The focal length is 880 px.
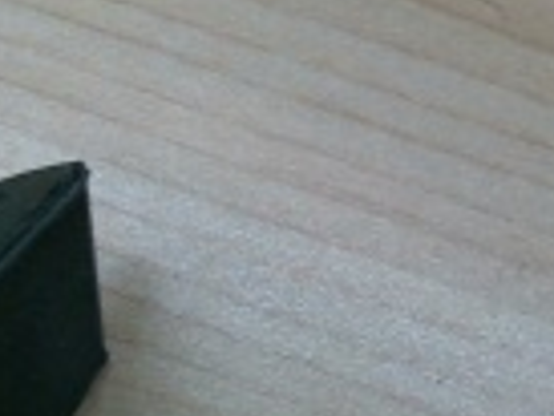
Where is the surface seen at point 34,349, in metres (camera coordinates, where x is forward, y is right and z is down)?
(0.076, -0.020, 0.012)

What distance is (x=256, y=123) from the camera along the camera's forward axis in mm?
113

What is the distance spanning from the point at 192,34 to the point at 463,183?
4.1 cm

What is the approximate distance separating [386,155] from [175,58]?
3.1cm

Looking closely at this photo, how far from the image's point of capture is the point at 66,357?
8.2 cm

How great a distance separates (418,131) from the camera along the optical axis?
11.1 cm

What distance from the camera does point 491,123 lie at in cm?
11.0

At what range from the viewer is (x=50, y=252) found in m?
0.078

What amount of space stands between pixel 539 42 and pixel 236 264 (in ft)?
0.162

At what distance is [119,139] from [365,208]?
1.28 inches

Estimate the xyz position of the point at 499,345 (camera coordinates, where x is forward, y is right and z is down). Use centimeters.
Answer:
(10.1, 2.6, 1.6)

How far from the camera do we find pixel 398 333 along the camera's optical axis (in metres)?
0.103

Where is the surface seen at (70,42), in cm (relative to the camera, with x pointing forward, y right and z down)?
(11.9, -2.7, -2.2)

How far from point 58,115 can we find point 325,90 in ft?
0.112

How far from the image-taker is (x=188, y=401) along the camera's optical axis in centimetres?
10.2

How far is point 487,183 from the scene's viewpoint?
0.107 m

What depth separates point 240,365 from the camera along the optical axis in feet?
0.337
